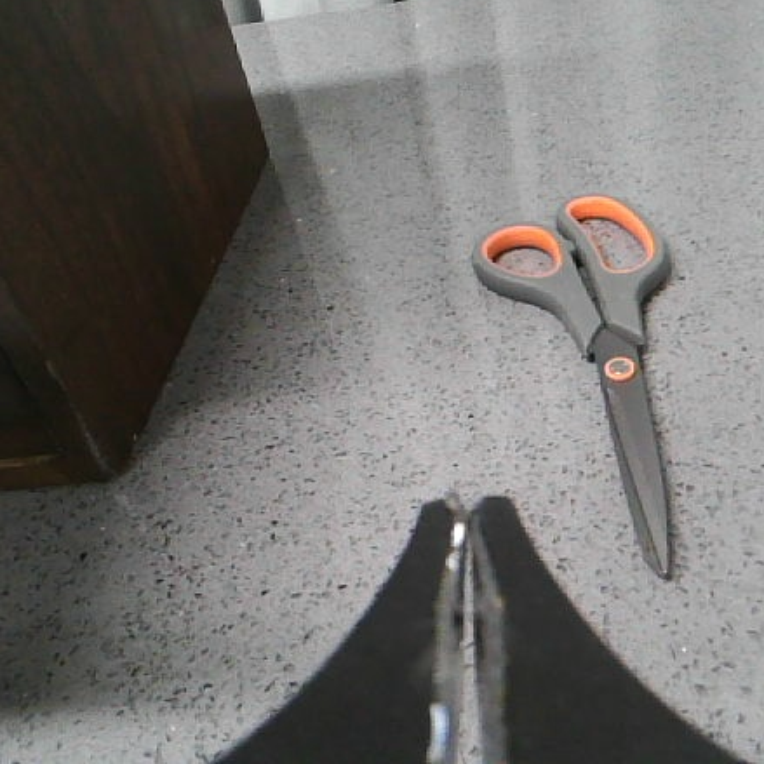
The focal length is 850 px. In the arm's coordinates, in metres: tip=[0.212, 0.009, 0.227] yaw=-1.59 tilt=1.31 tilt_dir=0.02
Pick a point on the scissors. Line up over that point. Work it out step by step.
Scissors: at (596, 321)
Where the gripper would land: below the image
Error right in the image ≈ 0.036 m
Error up in the image ≈ 0.187 m
Image right, in the arm's axes = (cos(yaw), sin(yaw)) = (cos(-1.59), sin(-1.59)) = (-0.019, -1.000)
Image up, in the arm's axes = (-sin(yaw), cos(yaw)) = (1.000, -0.019)
Move = error right × image right + error up × image up = 0.036 × (-0.019, -1.000) + 0.187 × (1.000, -0.019) = (0.186, -0.040) m
New position = tip + move = (0.212, 0.009) + (0.186, -0.040) = (0.398, -0.031) m
Distance to move = √(0.186² + (-0.040)²) = 0.190 m
Lined up to begin with (within 0.02 m)? 0.190 ≥ 0.02, so no
